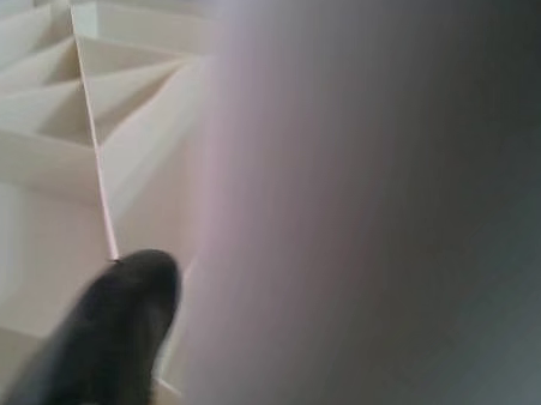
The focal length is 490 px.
(1) Point (336,155) to the leg near (384,236), how far? In inches, please.
Solution: 0.7in
(2) Does point (505,344) lie beyond 6in of the camera?
Solution: no
(3) I'd like the distance from the camera to the leg near (384,236). In inches, please.
Solution: 2.5in
(4) What distance separates point (410,97) from point (440,0)? In inches, please.
Solution: 0.6in
(5) In this photo, does point (436,362) lie less than 2in from the point the shot was taken from?
Solution: no
(6) Is point (118,343) out past 6in from the camera?
Solution: no
(7) If I'm looking through this camera, how far away is point (410,97)? In inches, please.
Solution: 2.6in
